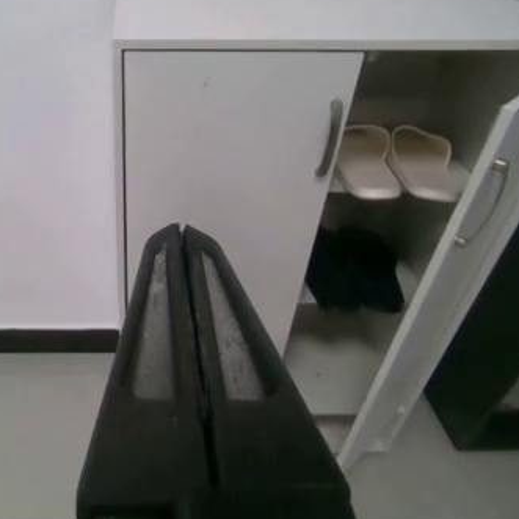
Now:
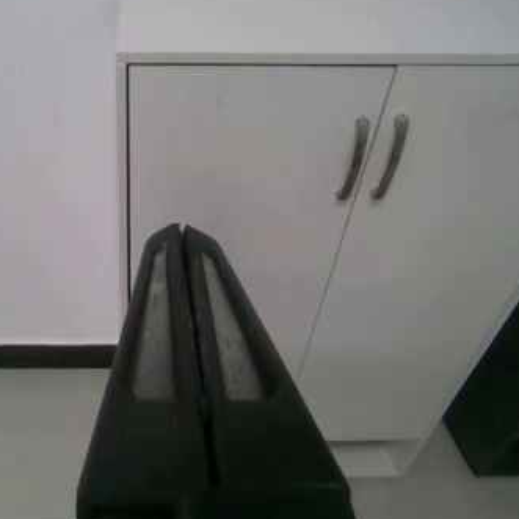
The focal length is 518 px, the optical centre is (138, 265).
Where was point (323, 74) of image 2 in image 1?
[299, 59]
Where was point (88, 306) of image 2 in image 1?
[89, 290]
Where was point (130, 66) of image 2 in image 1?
[126, 52]
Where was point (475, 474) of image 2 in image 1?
[457, 448]
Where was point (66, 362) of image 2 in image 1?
[67, 347]
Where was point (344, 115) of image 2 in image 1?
[319, 97]
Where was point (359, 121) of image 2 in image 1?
[334, 103]
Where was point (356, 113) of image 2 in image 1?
[331, 96]
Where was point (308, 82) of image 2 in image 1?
[285, 67]
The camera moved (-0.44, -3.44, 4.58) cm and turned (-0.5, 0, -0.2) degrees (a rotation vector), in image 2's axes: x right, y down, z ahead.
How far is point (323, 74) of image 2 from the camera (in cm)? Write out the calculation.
Same point in image 1: (299, 59)
Lens distortion: small
Corrected for the turn = (299, 59) rotated by (0.5, 0, 0.2) degrees = (300, 54)
Disparity in x = 300 − 323 = -23 px
Pixels from centre = 300 − 138 = 162 px
Depth = (focal length × move right − pixels from centre × move ahead) / disparity = (518 × (-0.44) − 162 × 4.58) / (-23) = (-227.92 − 741.96) / (-23) = -969.88 / (-23) = 42.2 cm
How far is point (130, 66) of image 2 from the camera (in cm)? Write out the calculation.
Same point in image 1: (126, 52)
Lens distortion: small
Corrected for the turn = (126, 52) rotated by (0.5, 0, 0.2) degrees = (127, 47)
Disparity in y = 47 − 66 = -19 px
Pixels from centre = 47 − 265 = -218 px
Depth = (focal length × move down − pixels from centre × move ahead) / disparity = (518 × (-3.44) − (-218) × 4.58) / (-19) = (-1781.92 − (-998.44)) / (-19) = -783.48 / (-19) = 41.2 cm
